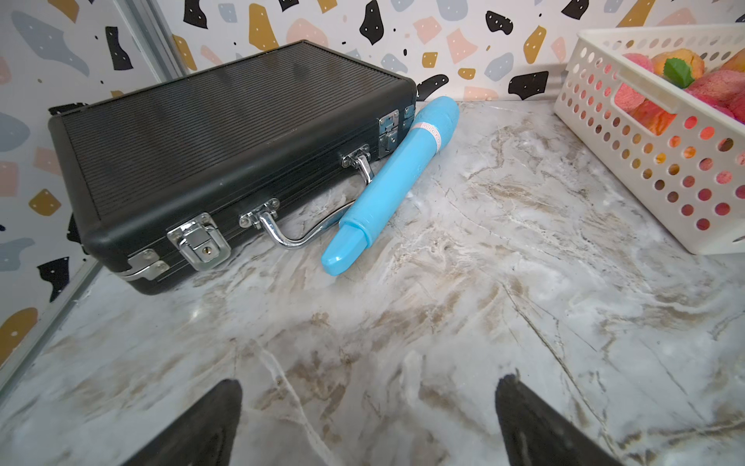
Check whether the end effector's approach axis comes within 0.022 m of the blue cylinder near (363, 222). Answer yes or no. Yes.
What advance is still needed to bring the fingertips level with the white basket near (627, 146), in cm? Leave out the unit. 20.2
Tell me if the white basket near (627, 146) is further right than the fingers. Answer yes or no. Yes.
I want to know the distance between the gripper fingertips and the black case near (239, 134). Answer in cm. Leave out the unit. 20.4
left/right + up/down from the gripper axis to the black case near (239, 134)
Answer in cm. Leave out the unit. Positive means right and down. (-10.4, -6.5)
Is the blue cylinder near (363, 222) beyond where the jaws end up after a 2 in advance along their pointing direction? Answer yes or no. Yes.
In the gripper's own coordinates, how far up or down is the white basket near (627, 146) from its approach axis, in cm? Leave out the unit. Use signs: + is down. -5.2
